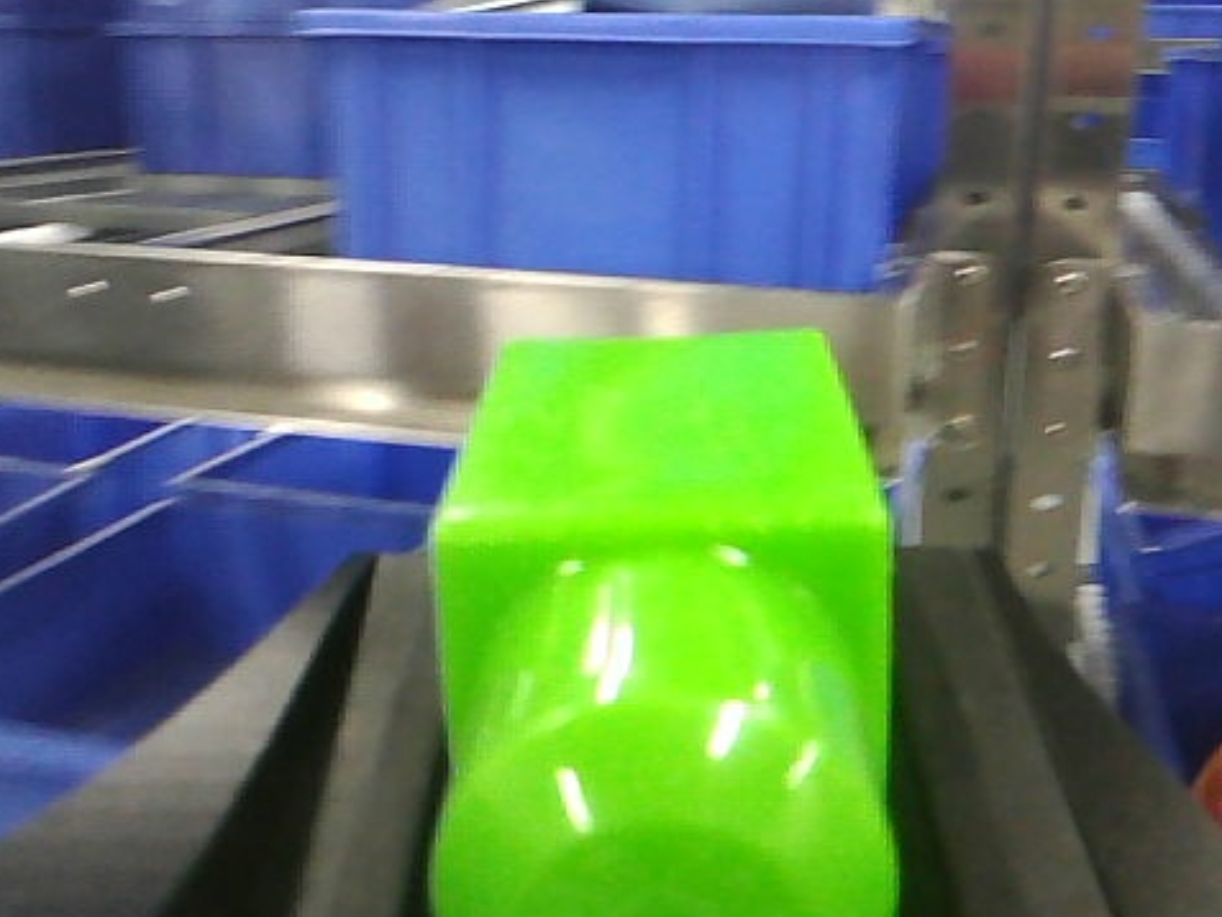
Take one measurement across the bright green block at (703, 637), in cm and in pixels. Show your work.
Physical size: about 3.2 cm
Edges: (439, 637), (892, 637)
Size in pixels = 892 - 439 = 453 px
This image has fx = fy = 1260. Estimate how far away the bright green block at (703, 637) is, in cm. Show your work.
Distance from the camera = focal length * physical size / size in pixels = 1260 * 3.2 / 453 = 8.9 cm
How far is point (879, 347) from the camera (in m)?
0.720
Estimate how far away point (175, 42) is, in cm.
111.4
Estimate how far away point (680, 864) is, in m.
0.078
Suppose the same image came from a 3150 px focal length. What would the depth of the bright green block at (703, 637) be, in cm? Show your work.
Distance from the camera = focal length * physical size / size in pixels = 3150 * 3.2 / 453 = 22.3 cm
